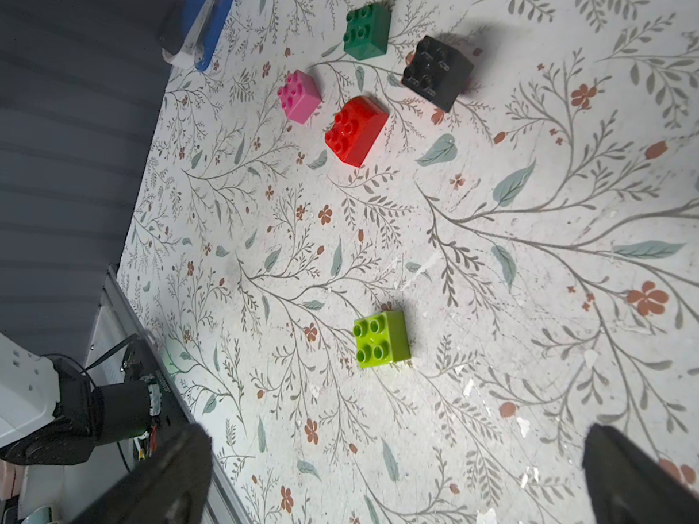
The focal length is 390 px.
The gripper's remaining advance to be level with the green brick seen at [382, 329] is 14.4 centimetres.
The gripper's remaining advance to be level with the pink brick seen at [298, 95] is 30.9 centimetres.
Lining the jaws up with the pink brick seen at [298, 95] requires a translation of 9.9 centimetres to the left and 3.1 centimetres up.
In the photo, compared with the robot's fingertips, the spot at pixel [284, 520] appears lower.
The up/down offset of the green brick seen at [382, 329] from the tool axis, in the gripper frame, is 8.7 centimetres down.
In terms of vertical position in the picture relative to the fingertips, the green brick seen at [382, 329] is further up.
